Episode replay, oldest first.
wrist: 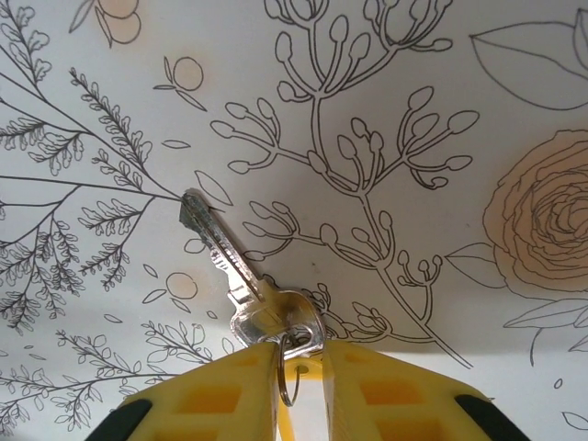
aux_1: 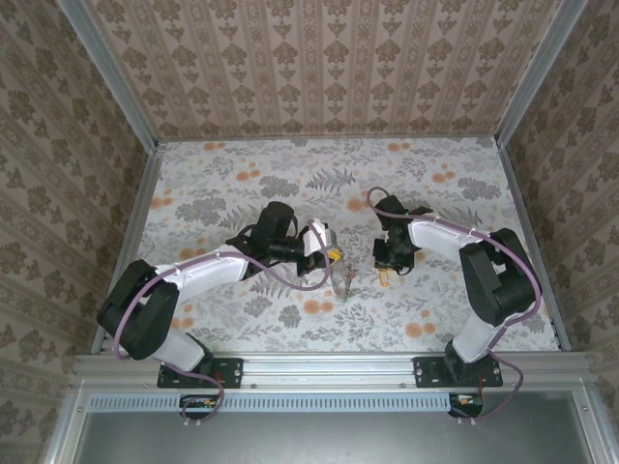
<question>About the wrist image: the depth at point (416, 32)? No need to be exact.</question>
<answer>0.07 m.</answer>
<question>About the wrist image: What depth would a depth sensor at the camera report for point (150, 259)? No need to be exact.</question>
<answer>0.10 m.</answer>
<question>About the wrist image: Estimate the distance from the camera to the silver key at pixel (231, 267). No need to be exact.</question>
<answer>0.09 m.</answer>
